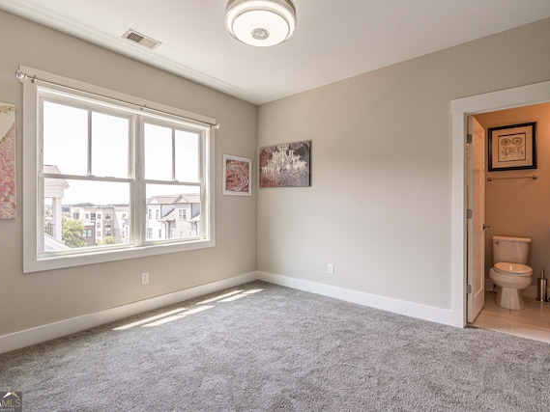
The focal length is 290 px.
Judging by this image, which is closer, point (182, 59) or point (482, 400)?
point (482, 400)

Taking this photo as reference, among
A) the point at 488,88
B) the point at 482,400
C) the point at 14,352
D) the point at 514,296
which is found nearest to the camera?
the point at 482,400

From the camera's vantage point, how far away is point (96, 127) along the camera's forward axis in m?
2.85

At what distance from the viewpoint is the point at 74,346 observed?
235 cm

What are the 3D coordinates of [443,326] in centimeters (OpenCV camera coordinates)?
(164, 118, 283)

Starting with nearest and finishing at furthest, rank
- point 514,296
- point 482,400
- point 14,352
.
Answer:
point 482,400 → point 14,352 → point 514,296

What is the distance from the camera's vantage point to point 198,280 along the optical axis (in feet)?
12.2

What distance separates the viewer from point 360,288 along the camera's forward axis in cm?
348

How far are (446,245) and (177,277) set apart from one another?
118 inches

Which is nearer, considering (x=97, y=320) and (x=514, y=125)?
(x=97, y=320)

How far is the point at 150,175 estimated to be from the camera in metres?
3.27

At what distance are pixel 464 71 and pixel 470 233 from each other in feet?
5.19

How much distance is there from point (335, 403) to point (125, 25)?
3.32m

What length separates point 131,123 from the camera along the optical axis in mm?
3109

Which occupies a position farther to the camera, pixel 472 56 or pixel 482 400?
pixel 472 56

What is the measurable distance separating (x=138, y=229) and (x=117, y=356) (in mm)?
1346

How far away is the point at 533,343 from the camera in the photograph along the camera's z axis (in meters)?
2.47

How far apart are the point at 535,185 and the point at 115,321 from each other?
5210 millimetres

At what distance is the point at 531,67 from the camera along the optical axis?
2502 mm

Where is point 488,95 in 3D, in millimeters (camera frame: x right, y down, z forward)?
(1959, -1021, 2675)

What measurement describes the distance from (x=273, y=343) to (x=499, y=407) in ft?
5.02

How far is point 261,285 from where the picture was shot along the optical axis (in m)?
4.22

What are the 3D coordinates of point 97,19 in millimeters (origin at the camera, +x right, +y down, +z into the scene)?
(-1509, -1581, 2405)
